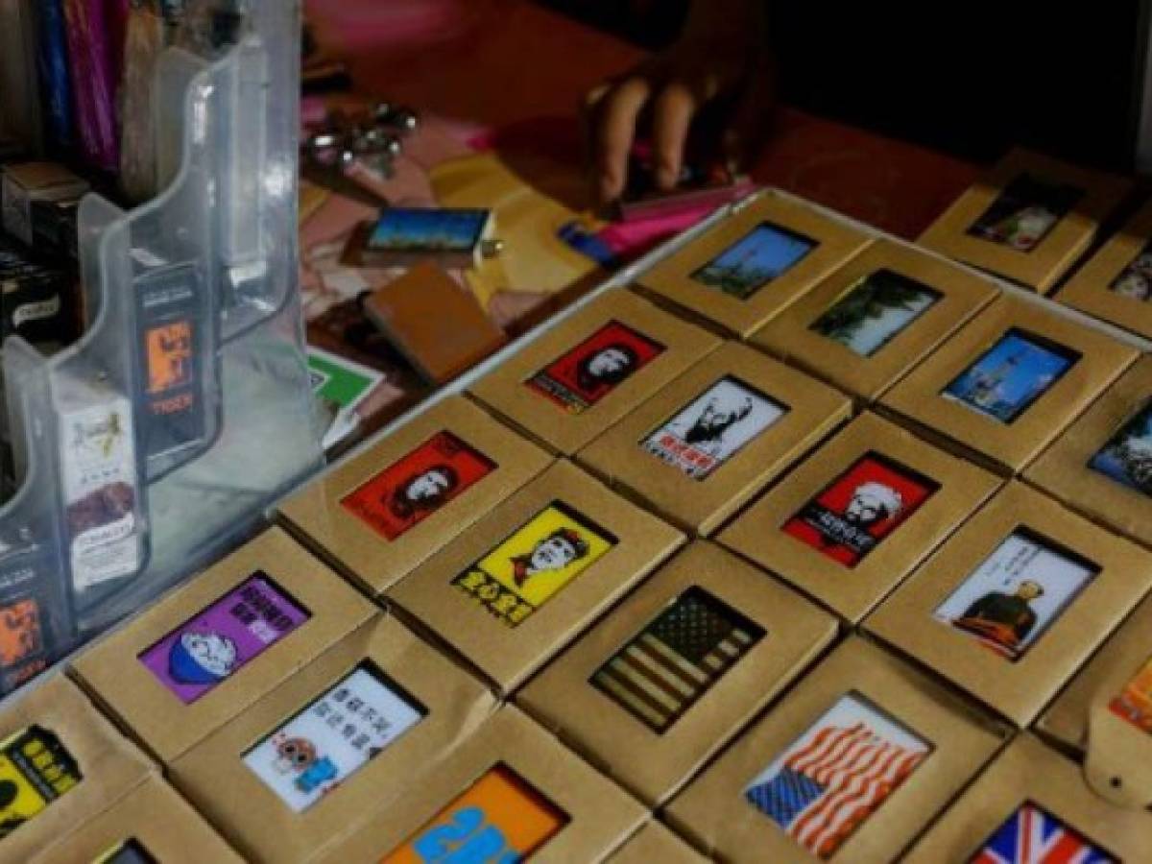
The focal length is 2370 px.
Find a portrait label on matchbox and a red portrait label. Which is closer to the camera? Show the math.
Portrait label on matchbox: pixel (332, 738), depth ≈ 72.1 cm
Red portrait label: pixel (419, 484), depth ≈ 79.4 cm
Depths: 72.1 < 79.4
Closer: portrait label on matchbox
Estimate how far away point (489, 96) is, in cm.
104.4
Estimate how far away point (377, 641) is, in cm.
74.4
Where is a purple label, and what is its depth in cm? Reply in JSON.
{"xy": [224, 637], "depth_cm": 74.9}
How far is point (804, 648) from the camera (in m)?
0.726
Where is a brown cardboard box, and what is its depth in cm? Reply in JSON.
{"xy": [678, 669], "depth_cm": 72.6}
